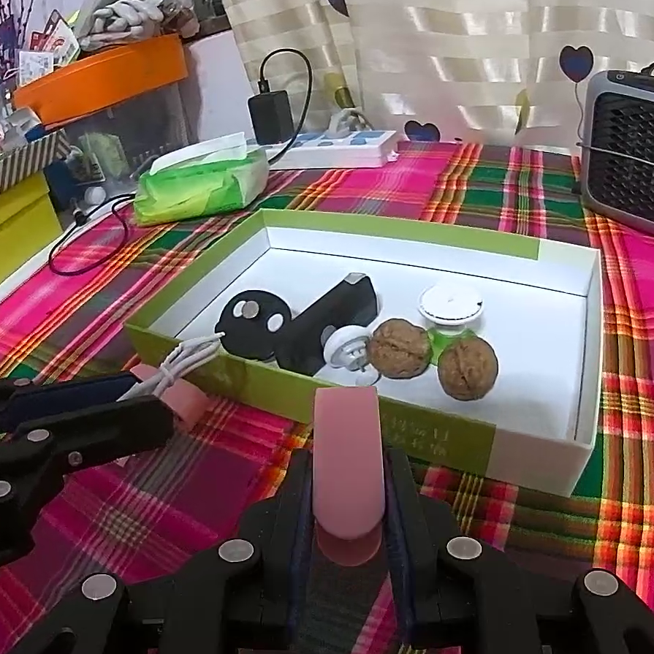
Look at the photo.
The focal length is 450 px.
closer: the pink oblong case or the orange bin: pink oblong case
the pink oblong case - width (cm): 1.7
